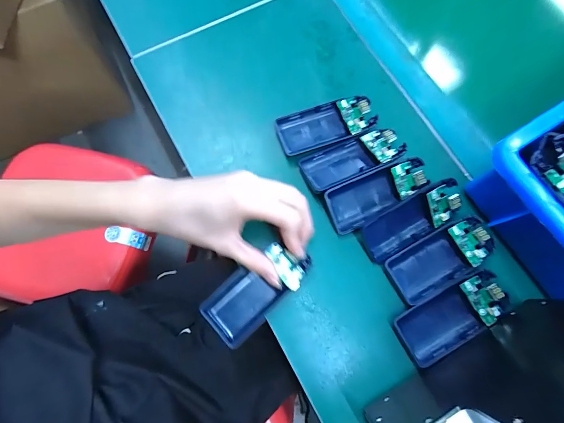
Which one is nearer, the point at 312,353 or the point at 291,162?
the point at 312,353

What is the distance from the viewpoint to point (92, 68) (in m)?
1.056

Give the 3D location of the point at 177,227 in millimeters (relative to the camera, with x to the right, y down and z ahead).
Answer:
(-85, 13, 255)

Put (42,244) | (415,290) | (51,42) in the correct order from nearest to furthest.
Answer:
1. (415,290)
2. (42,244)
3. (51,42)

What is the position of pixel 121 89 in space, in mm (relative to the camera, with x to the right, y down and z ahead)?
(-577, -438, 1132)

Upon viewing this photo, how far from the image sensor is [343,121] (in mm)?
333

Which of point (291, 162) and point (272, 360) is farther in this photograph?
point (272, 360)

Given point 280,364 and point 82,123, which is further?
point 82,123

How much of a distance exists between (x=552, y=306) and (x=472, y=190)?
0.117 meters

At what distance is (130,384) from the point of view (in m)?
0.344

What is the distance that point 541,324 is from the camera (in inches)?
10.18

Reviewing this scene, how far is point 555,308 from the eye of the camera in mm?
255

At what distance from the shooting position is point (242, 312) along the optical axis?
0.283m

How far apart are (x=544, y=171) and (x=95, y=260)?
681 mm

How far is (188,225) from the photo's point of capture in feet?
0.831

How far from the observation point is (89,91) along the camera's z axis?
110.1cm

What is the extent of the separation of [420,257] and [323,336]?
11.6 cm

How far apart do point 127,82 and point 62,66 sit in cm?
19.0

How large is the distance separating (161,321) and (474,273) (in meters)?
0.364

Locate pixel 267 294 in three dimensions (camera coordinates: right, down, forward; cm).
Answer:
(-1.3, 7.5, 28.5)

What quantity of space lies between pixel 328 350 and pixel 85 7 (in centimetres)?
113.2

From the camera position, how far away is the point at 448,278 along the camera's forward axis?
0.949ft

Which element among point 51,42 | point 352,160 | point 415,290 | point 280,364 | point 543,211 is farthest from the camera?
point 51,42
